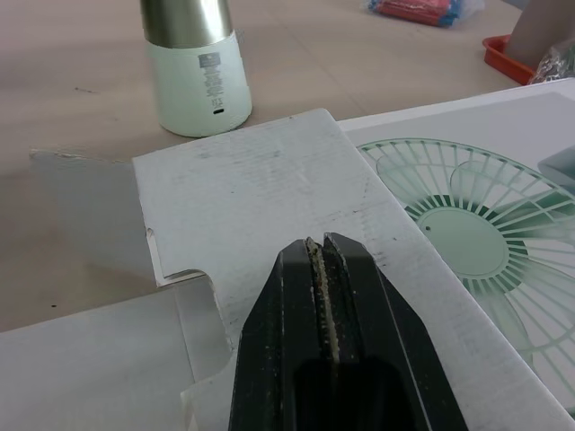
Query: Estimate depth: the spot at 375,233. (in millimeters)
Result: 113
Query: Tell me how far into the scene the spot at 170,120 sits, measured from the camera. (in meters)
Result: 0.279
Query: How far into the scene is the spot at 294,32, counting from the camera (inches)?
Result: 16.9
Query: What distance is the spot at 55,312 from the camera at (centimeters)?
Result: 17.6
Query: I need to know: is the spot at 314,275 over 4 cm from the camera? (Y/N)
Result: Y.
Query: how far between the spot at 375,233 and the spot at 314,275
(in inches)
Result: 1.5
